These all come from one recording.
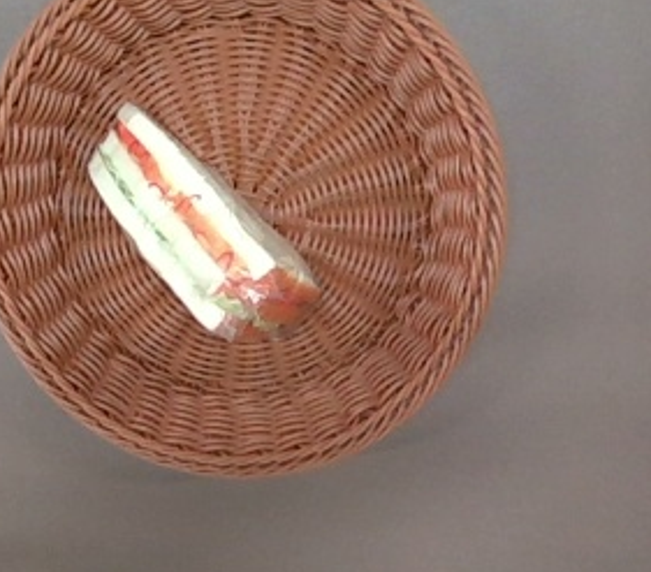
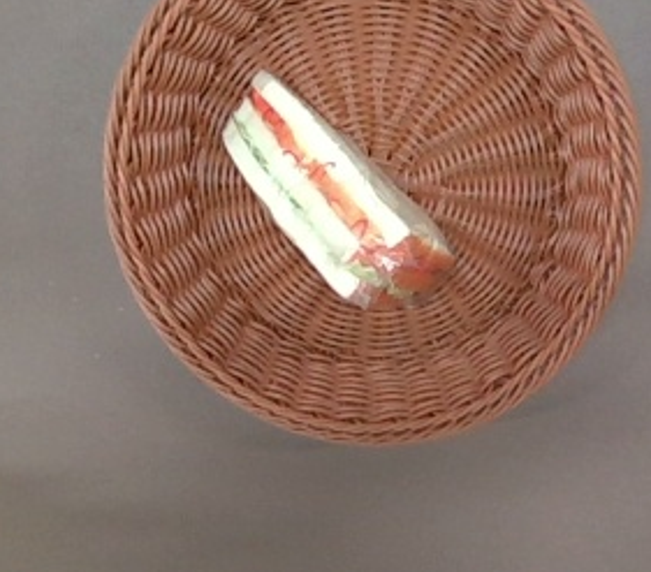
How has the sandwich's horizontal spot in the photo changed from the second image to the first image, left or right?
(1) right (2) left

2

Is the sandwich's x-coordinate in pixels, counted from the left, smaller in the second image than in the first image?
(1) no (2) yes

1

